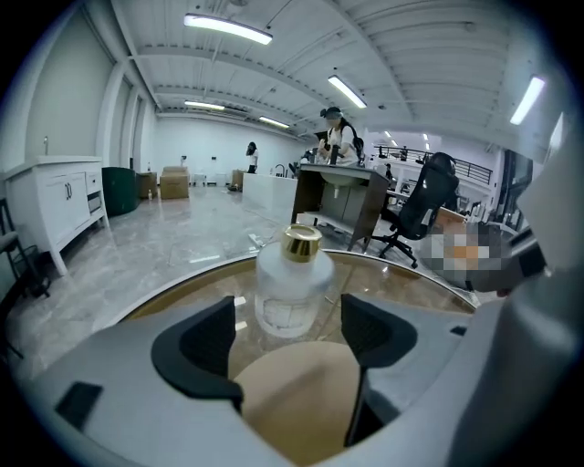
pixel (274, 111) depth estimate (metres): 3.78
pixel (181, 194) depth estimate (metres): 2.36
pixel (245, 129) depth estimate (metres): 4.57
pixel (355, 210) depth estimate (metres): 1.44
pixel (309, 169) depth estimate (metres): 1.30
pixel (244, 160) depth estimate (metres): 5.04
